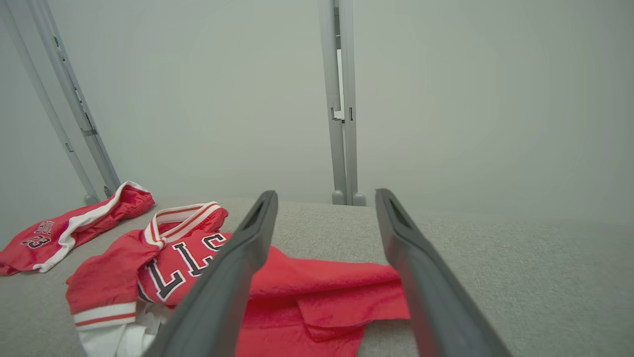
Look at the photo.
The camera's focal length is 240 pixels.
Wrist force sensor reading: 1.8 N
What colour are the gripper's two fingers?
The gripper's fingers are dark grey.
distance from camera to the spot seen at <74, 222>?
Roughly 41.8 cm
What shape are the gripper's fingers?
Long and narrow
Tell me the distance from the viewpoint to the spot at pixel <219, 276>.
Roughly 6.8 cm
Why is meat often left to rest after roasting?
Resting helps the meat keep its juices when it is cut.
Which is nearest the camera out of the spot at pixel <527, 210> and the garment seen at <317, 293>?
The garment seen at <317, 293>
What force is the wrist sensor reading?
The wrist force sensor reads 1.8 N.
The spot at pixel <143, 32> is how far from the camera?
Roughly 75.4 cm
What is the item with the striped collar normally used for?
It is normally worn on the body as clothing.
